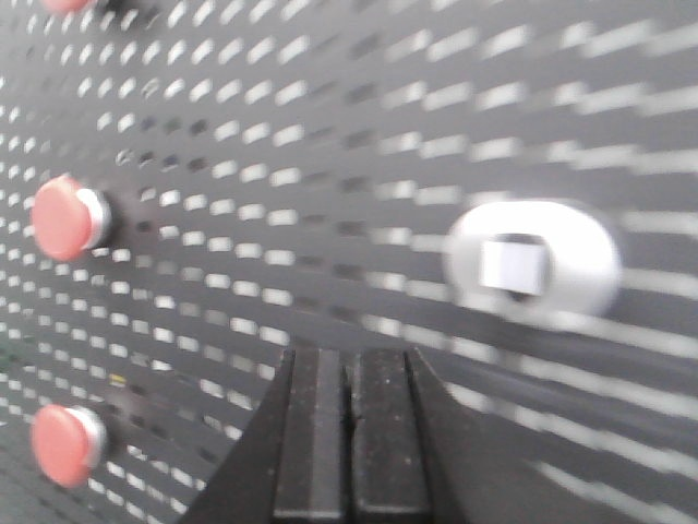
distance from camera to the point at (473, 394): 18.8cm
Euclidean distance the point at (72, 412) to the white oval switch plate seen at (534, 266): 25.8cm
